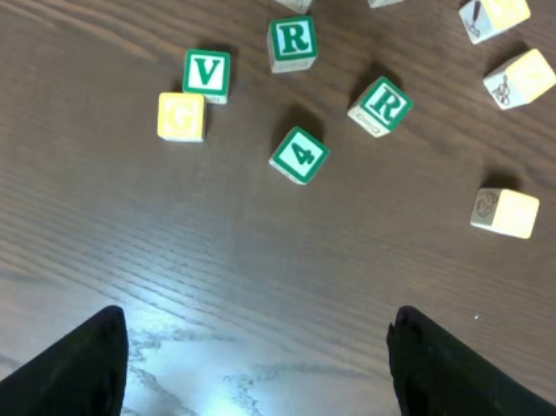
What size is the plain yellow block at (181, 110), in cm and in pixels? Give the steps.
Physical size ≈ 3.2 cm
Opposite edges: (181, 93), (181, 141)
Apparent size = 141 - 93 = 48 px
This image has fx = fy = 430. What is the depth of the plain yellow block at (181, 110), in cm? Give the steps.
Distance = focal length × physical size / apparent size = 430 × 3.2 / 48 = 28.7 cm
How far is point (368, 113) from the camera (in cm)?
29.9
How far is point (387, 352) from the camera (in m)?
0.328
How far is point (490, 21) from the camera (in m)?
0.305
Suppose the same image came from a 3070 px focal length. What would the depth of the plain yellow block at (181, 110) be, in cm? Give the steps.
Distance = focal length × physical size / apparent size = 3070 × 3.2 / 48 = 204.7 cm
